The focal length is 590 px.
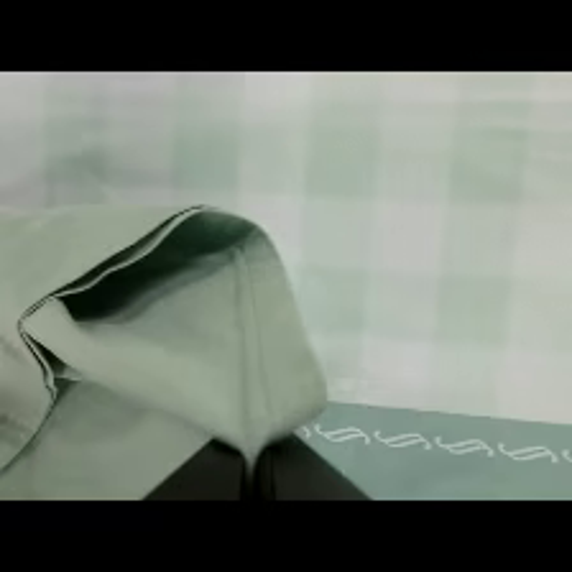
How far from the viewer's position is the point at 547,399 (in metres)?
0.339

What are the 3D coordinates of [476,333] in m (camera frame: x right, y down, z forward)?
(0.132, 0.009, 0.340)

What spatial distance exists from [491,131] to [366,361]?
0.147 m

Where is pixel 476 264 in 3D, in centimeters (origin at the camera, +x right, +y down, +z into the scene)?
(13.0, -3.1, 33.6)

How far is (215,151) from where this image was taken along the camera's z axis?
1.135 feet

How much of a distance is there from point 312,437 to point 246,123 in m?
0.192

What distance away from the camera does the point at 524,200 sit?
0.329m

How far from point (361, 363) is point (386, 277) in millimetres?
54

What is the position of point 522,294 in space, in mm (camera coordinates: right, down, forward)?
(156, -13, 334)

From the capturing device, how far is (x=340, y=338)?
349mm

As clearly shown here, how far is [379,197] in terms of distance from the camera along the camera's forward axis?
338mm

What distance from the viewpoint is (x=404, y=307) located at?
343 millimetres

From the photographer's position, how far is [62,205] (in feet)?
1.181

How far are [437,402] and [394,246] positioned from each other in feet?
0.314

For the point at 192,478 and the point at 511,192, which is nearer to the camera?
the point at 192,478

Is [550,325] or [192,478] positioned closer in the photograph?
[192,478]

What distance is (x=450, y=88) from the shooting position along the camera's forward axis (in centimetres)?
32.7

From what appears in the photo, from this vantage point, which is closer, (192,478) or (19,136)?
(192,478)

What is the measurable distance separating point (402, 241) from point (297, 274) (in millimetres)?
63

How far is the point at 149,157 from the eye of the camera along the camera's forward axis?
35.1 centimetres

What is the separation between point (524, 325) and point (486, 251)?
0.157ft
